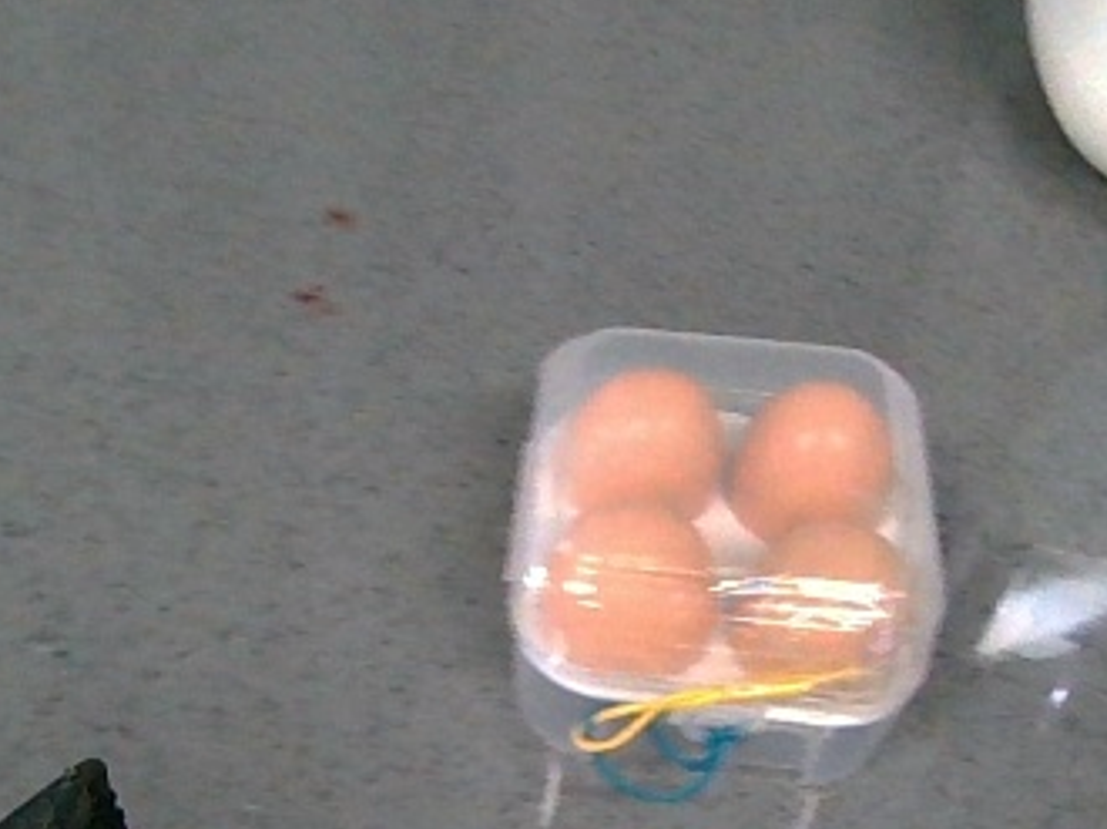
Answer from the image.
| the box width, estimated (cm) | 9.9 |
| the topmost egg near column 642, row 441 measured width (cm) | 3.8 |
